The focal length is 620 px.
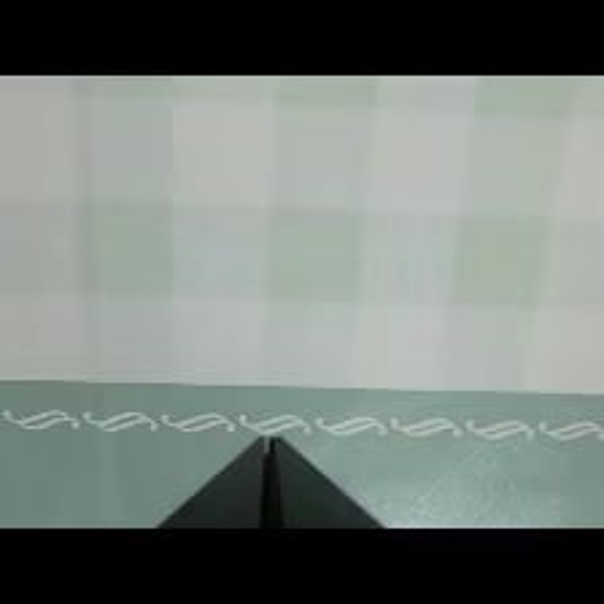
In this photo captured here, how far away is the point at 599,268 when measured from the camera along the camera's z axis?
11.45 inches

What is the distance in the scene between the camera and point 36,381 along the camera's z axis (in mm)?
292

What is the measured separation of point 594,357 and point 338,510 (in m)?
0.22

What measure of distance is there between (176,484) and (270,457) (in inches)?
5.79

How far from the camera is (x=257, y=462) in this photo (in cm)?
17.1

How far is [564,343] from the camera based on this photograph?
30.2 centimetres

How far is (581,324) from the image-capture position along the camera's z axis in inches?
11.79

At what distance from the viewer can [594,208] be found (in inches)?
11.08

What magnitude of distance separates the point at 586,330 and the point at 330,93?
0.549 ft

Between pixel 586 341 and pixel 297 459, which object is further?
pixel 586 341

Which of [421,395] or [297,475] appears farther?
[421,395]

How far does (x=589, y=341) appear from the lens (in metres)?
0.30

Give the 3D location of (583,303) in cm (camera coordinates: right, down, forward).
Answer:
(15.4, -1.5, 29.6)

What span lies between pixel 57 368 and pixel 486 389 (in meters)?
0.21

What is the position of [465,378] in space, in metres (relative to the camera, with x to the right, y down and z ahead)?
(0.100, 0.021, 0.304)

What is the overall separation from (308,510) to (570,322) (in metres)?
0.22

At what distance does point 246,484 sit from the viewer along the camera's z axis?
0.15 metres

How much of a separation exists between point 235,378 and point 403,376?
0.08 meters

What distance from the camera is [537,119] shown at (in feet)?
0.88

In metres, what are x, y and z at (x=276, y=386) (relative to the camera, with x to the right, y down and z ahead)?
(0.007, 0.025, 0.300)

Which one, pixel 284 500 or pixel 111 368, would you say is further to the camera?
pixel 111 368
